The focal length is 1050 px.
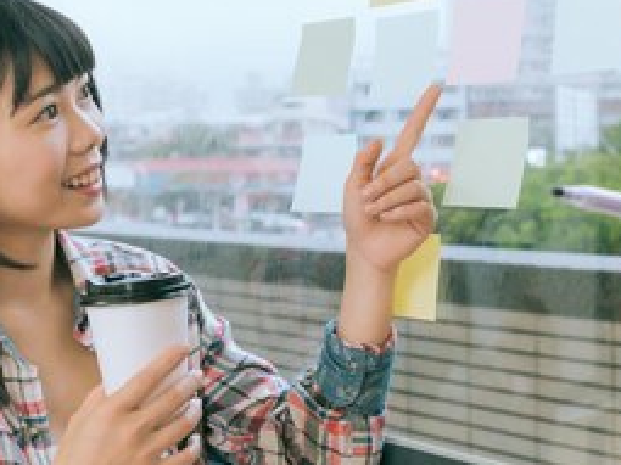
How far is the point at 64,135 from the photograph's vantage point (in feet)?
4.01

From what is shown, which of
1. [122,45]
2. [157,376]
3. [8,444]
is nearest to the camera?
[157,376]

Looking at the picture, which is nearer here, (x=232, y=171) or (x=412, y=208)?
(x=412, y=208)

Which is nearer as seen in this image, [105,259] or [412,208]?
[412,208]

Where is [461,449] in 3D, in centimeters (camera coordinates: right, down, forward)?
(17, 24, 120)

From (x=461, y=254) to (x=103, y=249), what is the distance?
0.53m

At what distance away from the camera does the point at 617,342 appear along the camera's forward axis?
104cm

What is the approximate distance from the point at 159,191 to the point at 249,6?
363 millimetres

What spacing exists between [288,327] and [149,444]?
43cm

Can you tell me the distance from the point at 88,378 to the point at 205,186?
0.34 m

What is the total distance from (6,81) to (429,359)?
59 centimetres

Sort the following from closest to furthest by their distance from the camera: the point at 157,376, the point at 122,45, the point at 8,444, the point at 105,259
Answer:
the point at 157,376 < the point at 8,444 < the point at 105,259 < the point at 122,45

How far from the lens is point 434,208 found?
116cm

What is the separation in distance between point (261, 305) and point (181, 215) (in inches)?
8.5

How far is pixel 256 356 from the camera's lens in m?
1.41

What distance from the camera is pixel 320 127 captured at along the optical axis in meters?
1.28

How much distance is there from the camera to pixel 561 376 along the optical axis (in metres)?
1.10

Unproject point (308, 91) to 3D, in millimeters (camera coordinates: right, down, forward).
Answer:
(-3, -175, 1290)

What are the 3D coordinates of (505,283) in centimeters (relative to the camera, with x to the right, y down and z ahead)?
(21, 5, 113)

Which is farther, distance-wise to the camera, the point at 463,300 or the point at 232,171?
the point at 232,171

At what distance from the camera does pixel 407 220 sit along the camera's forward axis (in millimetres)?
1132

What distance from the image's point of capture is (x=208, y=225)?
1534 mm

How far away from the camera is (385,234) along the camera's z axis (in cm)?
114
